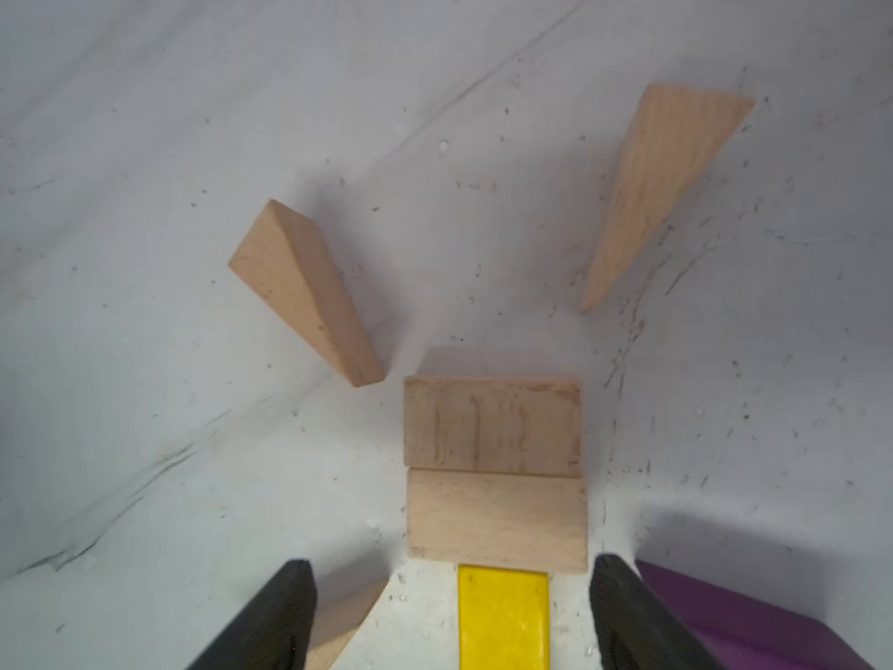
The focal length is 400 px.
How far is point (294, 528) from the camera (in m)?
0.17
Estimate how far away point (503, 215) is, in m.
0.15
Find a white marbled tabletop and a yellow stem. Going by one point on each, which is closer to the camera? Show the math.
White marbled tabletop: pixel (129, 187), depth ≈ 18.9 cm
Yellow stem: pixel (503, 638), depth ≈ 14.2 cm
Compare the depths: 14.2 < 18.9
Closer to the camera: yellow stem
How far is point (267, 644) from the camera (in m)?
0.07
